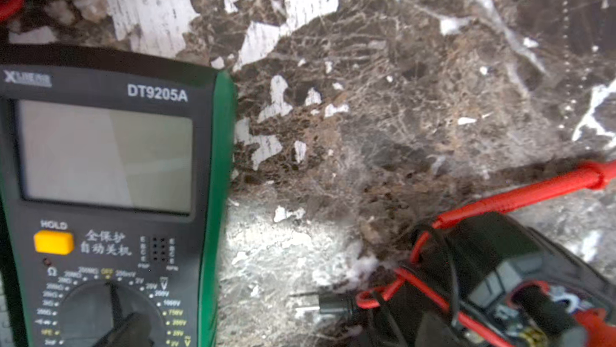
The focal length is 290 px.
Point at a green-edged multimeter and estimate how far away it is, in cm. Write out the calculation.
Position in the image: (111, 126)
Edge pixels: (8, 226), (218, 243)
Size in pixels = sqrt((218 - 8)^2 + (243 - 226)^2) = 211 px
Physical size ≈ 7.8 cm
Distance = focal length * physical size / size in pixels = 290 * 7.8 / 211 = 10.7 cm
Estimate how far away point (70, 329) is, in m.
0.119
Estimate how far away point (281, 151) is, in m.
0.130
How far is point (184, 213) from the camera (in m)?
0.109
